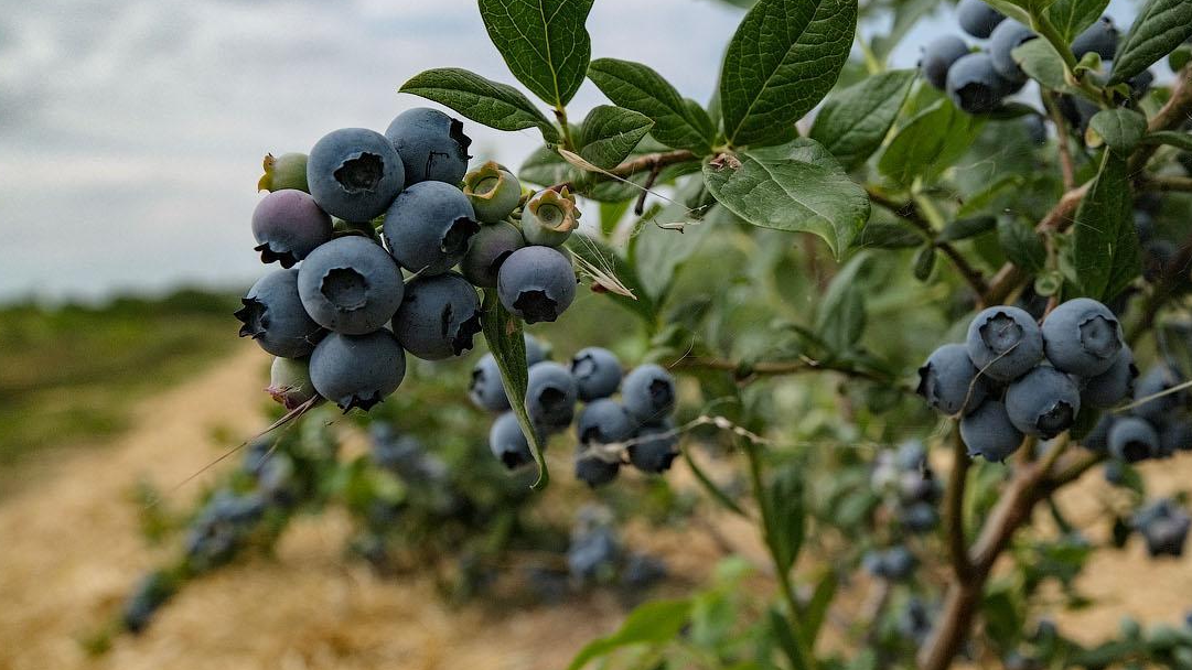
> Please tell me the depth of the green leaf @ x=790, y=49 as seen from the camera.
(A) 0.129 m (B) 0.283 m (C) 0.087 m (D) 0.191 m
(D) 0.191 m
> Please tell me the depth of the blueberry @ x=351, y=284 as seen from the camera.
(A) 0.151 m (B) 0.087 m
(A) 0.151 m
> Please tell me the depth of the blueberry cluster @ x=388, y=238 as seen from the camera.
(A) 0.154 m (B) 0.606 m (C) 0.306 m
(A) 0.154 m
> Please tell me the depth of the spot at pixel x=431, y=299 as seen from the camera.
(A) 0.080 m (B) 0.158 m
(B) 0.158 m
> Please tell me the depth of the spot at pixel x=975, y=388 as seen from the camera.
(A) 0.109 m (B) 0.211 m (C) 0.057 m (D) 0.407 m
(B) 0.211 m
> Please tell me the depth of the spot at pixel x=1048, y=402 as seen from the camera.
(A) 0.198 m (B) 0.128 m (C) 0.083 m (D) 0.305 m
(A) 0.198 m
